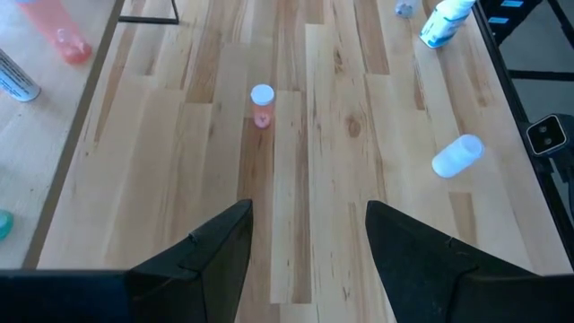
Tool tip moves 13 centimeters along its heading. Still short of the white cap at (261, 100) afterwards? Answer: yes
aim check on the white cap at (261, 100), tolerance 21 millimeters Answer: no
